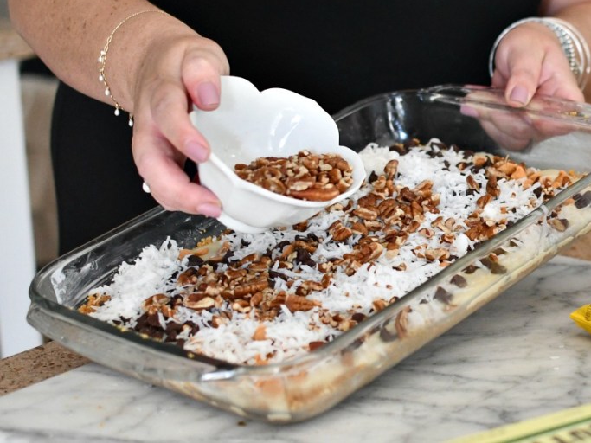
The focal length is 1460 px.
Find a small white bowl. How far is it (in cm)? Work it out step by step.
Position in the image: (260, 138)
Endpoints: (240, 78), (288, 223)
Size in pixels = √((288 − 240)² + (223 − 78)²) = 153 px
Actual size ≈ 9.6 cm
Depth = focal length × actual size / size in pixels = 1460 × 9.6 / 153 = 91.6 cm
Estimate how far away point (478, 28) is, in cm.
119.7
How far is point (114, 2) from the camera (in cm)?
99.5
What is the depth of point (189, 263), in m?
0.911
